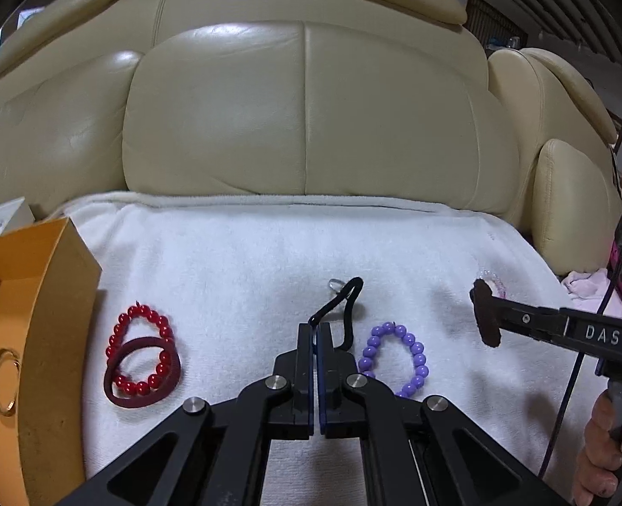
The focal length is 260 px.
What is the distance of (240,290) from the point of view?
19.0 centimetres

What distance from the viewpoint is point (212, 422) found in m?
0.060

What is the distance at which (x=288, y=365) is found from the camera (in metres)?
0.091

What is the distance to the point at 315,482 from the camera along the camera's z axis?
101mm

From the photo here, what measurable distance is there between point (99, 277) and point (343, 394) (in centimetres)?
20.6

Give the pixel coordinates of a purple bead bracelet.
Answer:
[394, 358]

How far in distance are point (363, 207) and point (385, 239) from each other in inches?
2.27

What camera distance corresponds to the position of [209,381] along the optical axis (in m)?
0.136

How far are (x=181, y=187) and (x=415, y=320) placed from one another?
28.0cm

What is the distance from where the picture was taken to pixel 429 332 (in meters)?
0.185

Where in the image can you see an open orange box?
(33, 311)

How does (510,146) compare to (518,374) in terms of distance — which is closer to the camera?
(518,374)

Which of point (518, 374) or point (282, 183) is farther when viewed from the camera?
point (282, 183)

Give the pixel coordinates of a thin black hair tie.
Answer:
(349, 294)

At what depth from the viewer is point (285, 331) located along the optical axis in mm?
170

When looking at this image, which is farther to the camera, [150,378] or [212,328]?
[212,328]

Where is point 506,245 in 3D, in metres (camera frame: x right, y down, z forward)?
(0.288, -0.014, 0.306)

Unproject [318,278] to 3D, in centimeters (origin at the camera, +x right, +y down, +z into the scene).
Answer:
(0.6, 2.1, 21.0)

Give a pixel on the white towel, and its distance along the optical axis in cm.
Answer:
[266,251], 22.5 cm

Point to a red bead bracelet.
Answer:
(143,388)

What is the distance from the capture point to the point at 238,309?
0.178 metres

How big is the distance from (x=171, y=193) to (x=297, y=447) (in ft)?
0.941

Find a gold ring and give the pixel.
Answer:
(3,381)
